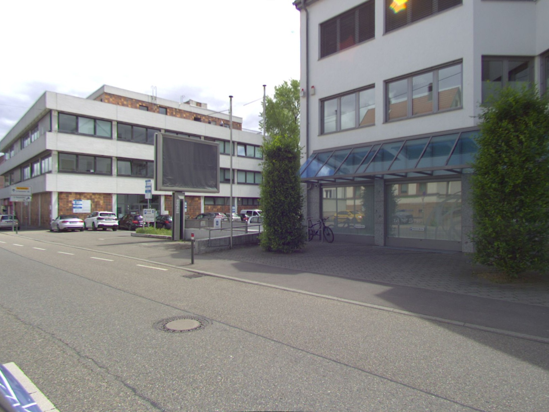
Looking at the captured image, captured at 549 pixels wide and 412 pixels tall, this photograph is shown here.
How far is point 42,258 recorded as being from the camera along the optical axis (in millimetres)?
12007

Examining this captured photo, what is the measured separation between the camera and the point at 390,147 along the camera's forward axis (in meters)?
12.9

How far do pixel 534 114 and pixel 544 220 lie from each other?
2.04m

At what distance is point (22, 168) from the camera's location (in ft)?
140

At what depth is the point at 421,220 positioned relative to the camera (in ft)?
39.0

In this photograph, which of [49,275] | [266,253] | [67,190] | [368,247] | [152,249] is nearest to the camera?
[49,275]

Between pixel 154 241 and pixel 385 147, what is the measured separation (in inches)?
498

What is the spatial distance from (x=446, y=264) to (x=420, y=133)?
4.90 m

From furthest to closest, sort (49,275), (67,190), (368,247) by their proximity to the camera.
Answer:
1. (67,190)
2. (368,247)
3. (49,275)

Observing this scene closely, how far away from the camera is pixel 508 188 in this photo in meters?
6.78

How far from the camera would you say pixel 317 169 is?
1493 centimetres

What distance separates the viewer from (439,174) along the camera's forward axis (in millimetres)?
11304

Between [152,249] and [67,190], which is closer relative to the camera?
[152,249]

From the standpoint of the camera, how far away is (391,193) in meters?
12.8

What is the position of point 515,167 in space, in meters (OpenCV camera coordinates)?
(4.77, -0.74, 6.78)

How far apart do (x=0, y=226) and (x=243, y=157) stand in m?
27.3

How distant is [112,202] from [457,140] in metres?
32.8

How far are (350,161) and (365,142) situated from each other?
89cm

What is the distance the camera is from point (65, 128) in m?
36.5

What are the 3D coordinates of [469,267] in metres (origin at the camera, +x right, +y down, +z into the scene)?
(4.73, 1.44, 8.31)

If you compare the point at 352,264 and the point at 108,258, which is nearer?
the point at 352,264

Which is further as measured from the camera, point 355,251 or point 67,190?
point 67,190

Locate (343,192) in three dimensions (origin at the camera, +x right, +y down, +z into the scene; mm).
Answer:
(2902, -533, 14284)
